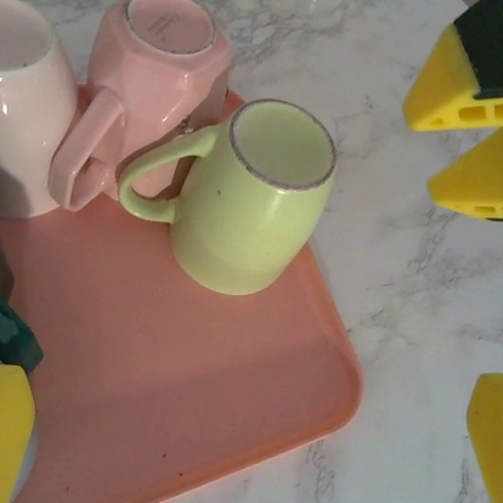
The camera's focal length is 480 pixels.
To carry the pale green ceramic mug located at [246, 212] over to the pink mug located at [159, 61], should the arm head toward the left side of the frame?
Yes.
Were the pink mug located at [159, 61] moved across to the gripper's other side, would it appear right of the gripper in the image?
Yes.
In a list sorted by decreasing x-coordinate, would an object exactly at the image centre come before or after the tray located at [170, 383]?
Before.
